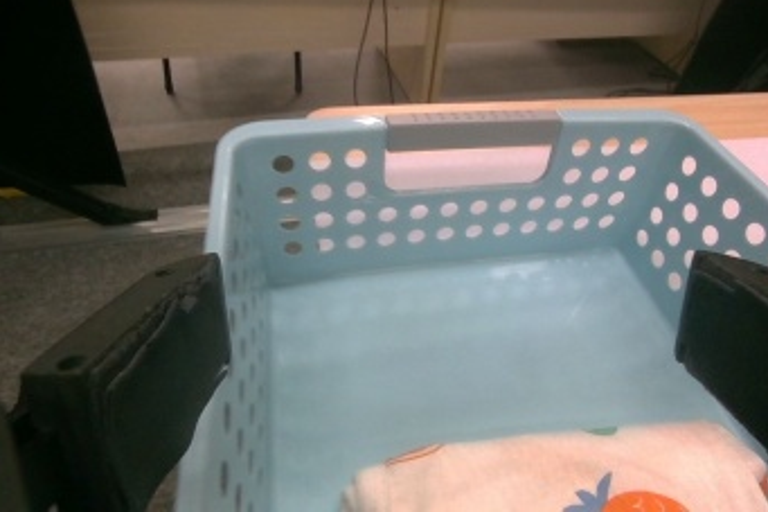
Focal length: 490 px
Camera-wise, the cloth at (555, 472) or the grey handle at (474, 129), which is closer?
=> the cloth
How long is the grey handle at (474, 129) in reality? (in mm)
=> approximately 78 millimeters
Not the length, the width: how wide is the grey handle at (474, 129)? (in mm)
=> approximately 15 millimeters
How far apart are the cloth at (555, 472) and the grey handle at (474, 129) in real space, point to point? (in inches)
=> approximately 5.4 inches
